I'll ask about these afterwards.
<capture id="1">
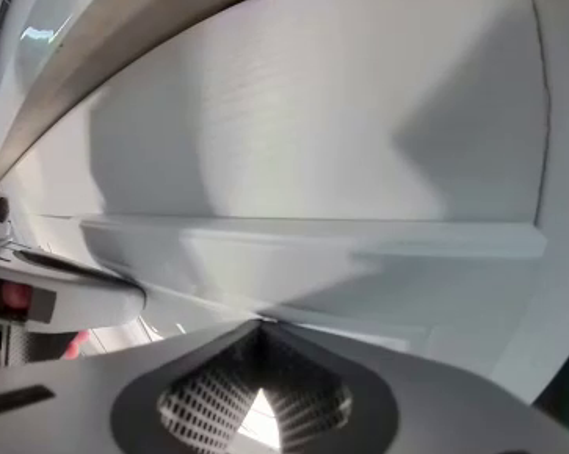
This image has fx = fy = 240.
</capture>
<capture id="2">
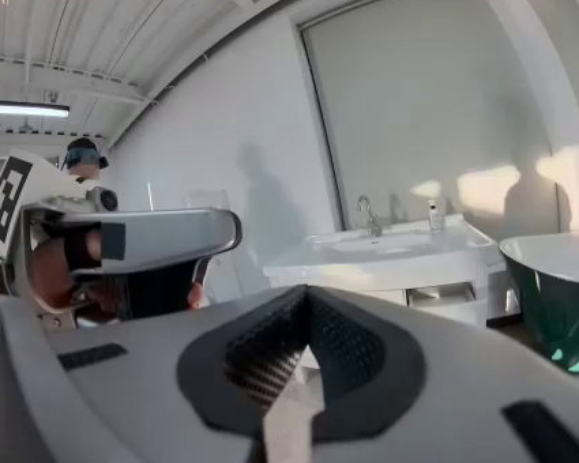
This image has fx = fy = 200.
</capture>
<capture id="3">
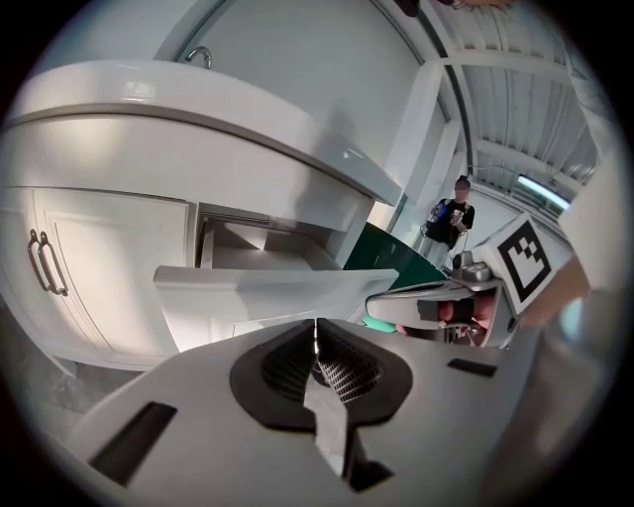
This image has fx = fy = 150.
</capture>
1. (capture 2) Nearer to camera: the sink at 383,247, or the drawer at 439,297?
The drawer.
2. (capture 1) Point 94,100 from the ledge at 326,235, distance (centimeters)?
15.1 cm.
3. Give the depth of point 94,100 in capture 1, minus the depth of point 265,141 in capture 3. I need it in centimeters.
-3.1 cm.
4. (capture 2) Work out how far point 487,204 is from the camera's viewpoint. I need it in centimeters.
87.6 cm.
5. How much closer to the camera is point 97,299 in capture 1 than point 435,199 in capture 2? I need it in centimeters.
91.4 cm.
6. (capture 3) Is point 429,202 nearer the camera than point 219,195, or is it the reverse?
Point 219,195.
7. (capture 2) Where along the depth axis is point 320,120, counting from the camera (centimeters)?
121.4 cm.
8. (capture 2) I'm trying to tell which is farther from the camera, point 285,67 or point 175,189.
Point 175,189.
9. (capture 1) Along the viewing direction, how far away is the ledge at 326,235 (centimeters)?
9.5 cm.
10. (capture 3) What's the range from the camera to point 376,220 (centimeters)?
115.1 cm.
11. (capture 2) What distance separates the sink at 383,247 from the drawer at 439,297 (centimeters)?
37.1 cm.
